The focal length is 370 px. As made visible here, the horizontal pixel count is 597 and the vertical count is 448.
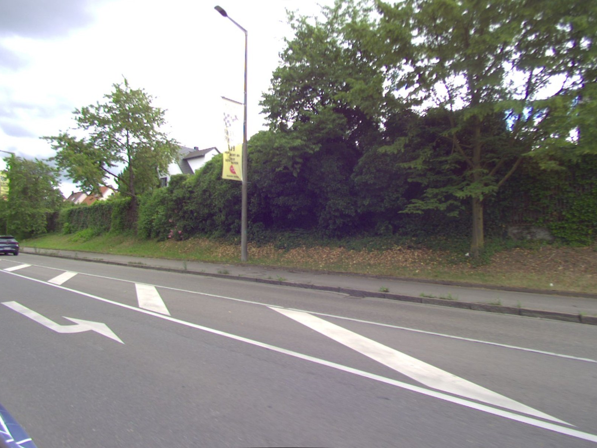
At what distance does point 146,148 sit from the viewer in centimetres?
2793

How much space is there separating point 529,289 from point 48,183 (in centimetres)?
4829

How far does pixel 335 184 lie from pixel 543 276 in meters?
7.74

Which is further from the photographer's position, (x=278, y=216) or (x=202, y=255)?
(x=202, y=255)

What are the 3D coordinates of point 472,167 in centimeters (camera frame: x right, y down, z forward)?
(609, -191, 1320)

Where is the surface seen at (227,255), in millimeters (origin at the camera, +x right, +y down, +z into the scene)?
(-3667, 1562, 19148)

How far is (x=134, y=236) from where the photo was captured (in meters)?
28.7

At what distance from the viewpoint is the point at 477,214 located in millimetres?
14252

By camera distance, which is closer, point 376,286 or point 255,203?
point 376,286

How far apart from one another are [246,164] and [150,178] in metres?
16.3

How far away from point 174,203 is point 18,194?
100 ft

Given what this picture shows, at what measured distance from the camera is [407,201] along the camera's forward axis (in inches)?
567

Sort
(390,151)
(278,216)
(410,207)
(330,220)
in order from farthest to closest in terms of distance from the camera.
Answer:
(278,216) > (330,220) > (410,207) > (390,151)

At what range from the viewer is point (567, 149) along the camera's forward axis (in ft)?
34.3

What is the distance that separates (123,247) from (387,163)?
2135 centimetres

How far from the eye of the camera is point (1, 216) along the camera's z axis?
41835mm

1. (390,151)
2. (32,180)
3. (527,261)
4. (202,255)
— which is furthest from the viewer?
(32,180)

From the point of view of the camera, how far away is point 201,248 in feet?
69.5

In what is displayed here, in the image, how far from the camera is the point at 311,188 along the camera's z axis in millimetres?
16210

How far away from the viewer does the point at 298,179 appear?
17560 millimetres

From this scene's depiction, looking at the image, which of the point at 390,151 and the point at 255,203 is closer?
the point at 390,151

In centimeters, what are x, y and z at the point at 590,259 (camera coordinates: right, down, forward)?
(850, 100, 1109)

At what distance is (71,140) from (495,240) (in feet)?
90.6
